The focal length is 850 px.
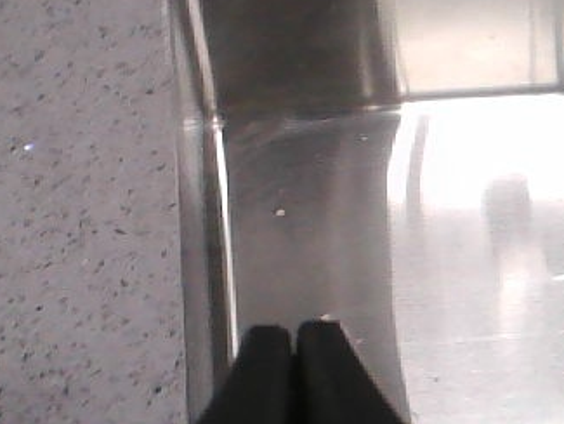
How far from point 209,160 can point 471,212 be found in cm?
16.7

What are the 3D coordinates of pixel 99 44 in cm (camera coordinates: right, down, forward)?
(-7.3, -6.6, 33.8)

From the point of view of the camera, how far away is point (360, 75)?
537 mm

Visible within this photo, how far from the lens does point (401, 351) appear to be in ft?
1.632

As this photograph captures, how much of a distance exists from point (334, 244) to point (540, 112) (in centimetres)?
17.1

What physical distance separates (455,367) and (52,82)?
11.29 inches

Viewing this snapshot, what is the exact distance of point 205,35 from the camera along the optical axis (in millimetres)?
479

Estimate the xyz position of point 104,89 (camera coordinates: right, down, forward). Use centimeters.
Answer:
(-6.9, -4.7, 33.0)

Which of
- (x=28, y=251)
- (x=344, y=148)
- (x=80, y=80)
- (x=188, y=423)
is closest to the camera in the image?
(x=188, y=423)

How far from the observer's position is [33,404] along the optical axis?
0.280 m

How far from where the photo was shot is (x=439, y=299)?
51.3 cm

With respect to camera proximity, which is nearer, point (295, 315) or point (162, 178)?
point (162, 178)

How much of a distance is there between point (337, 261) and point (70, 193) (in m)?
0.238

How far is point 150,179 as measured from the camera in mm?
314

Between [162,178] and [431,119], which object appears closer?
[162,178]

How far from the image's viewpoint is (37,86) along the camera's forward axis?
0.329 m

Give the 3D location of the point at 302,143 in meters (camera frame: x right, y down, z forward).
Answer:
(0.013, -0.044, 0.550)

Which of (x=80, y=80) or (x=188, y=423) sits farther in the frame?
(x=80, y=80)

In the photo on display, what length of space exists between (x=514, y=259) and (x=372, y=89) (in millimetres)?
139

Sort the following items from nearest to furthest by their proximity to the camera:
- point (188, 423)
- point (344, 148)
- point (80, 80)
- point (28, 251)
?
point (188, 423), point (28, 251), point (80, 80), point (344, 148)

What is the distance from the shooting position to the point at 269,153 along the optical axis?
1.788 feet

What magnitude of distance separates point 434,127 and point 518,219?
80 mm

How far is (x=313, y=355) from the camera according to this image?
106 mm
